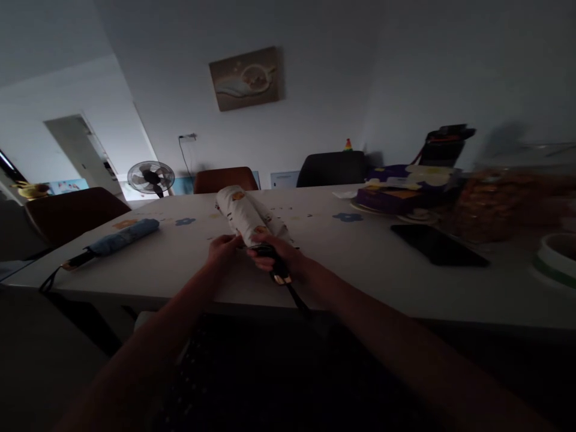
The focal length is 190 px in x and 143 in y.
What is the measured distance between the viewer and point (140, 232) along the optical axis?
489mm

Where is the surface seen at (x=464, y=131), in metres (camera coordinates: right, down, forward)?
(0.479, -0.321, 0.691)

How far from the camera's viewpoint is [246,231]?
338mm

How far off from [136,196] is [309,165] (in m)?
4.293

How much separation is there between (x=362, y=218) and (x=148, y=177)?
1.873 meters

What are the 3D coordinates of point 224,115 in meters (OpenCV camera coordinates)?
(-0.568, -1.204, 1.585)

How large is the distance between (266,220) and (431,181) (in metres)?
0.457

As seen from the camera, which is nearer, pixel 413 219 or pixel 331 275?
pixel 331 275

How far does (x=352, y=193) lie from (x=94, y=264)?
0.905m

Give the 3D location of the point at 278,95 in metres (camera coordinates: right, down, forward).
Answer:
(-0.091, -1.288, 1.539)

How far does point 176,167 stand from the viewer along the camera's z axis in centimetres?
180.8

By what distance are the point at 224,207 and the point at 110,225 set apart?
0.619 metres

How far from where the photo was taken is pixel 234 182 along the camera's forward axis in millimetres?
1154

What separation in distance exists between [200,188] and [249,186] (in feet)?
1.063

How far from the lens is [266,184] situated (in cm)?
195.6

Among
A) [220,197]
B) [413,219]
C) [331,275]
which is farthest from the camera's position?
[413,219]

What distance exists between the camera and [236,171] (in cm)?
116.4

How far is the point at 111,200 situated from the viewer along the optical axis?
2.828ft

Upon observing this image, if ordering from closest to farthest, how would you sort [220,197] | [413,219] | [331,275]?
[331,275] → [220,197] → [413,219]

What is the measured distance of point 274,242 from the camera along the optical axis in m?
0.326

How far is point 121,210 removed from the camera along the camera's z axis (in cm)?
93.7
